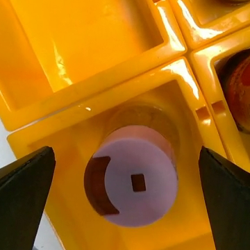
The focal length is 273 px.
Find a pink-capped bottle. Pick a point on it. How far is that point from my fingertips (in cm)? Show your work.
Where the fingertips would meet: at (126, 153), depth ~ 14.9 cm
Pink-capped bottle: at (137, 182), depth ~ 12.6 cm
Forward = object depth - fingertip depth = 12.6 - 14.9 = -2.3 cm
Right of the fingertips ~ 0.6 cm
Down from the fingertips ~ 1.1 cm
Total distance = sqrt(forward**2 + right**2 + down**2) = sqrt((-2.3)**2 + 0.6**2 + 1.1**2) = 2.6 cm
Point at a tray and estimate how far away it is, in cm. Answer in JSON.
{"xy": [88, 22], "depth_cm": 22.5}
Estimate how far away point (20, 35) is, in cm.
21.8
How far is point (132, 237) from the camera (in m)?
0.252
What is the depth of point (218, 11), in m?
0.215
